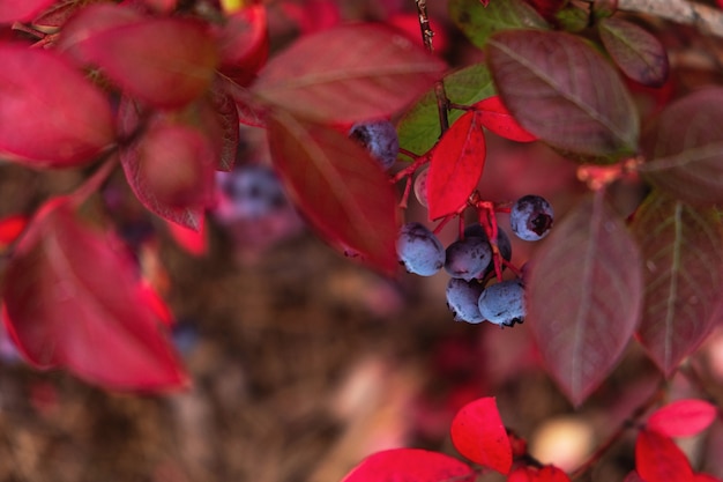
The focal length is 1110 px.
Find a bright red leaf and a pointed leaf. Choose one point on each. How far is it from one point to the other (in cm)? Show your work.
Bright red leaf: at (349, 74), depth ≈ 22.8 cm
Pointed leaf: at (584, 296), depth ≈ 22.6 cm
Difference in the image plane ≈ 6.6 cm
Depth difference = 22.8 − 22.6 = 0.2 cm
Distance = √(difference in the image plane² + depth difference²) = √(6.6² + 0.2²) = 6.6 cm
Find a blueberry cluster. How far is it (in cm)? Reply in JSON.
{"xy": [477, 262], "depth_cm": 26.7}
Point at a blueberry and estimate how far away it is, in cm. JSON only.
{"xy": [419, 250], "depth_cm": 26.9}
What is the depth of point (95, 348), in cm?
21.2
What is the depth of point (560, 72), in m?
0.233
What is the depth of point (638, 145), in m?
0.235
